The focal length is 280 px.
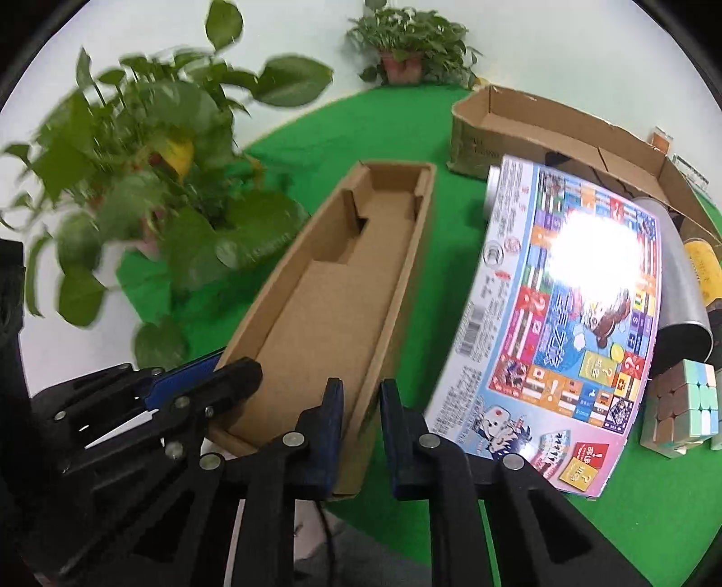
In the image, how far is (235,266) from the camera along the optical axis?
0.201m

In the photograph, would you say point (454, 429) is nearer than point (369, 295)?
Yes

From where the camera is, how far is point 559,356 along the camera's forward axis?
4.74 inches

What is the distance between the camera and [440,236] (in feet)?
0.840

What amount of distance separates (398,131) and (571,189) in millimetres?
413

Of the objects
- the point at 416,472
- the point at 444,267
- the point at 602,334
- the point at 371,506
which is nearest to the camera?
the point at 416,472

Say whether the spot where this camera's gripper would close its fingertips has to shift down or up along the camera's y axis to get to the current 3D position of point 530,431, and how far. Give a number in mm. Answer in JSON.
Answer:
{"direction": "down", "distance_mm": 30}

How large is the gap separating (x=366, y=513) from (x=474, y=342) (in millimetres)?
125

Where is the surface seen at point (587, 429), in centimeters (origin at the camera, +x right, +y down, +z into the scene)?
(12.2, 6.6, 10.3)

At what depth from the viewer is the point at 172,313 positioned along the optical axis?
0.260 m

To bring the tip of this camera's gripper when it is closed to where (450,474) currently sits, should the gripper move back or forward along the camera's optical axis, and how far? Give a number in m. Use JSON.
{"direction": "back", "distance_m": 0.071}

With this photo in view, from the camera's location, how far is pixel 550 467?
0.107m

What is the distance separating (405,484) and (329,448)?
2.4cm

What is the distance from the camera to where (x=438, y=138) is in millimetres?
411

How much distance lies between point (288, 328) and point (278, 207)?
0.121 metres

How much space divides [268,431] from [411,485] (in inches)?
3.69

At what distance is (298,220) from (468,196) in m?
0.199

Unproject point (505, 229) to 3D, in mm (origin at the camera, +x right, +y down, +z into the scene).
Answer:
(83, -46, 144)

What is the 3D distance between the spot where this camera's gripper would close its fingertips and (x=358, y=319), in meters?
0.046

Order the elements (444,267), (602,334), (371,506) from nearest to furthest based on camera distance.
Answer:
1. (602,334)
2. (371,506)
3. (444,267)

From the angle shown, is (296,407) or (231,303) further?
(231,303)

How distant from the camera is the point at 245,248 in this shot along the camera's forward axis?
20.2 centimetres

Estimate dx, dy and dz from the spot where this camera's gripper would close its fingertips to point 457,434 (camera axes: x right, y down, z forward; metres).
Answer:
(0.049, 0.032, 0.005)

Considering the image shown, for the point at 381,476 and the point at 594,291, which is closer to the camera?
the point at 594,291

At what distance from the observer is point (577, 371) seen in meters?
0.114

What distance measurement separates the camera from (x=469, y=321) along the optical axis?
0.472 feet

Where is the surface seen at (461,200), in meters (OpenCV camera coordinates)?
(0.111, -0.123, 0.288)
